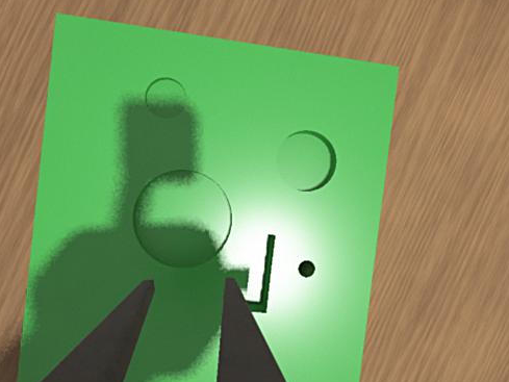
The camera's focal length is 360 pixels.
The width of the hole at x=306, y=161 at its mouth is 3.0 centimetres.
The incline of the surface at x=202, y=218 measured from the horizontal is 0°.
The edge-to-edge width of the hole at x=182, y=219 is 4.8 centimetres.
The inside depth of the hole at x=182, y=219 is 0.6 centimetres.
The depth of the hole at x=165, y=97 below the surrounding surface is 0.3 centimetres.
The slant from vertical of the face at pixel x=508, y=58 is 90°.
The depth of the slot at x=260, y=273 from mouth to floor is 1.6 centimetres.
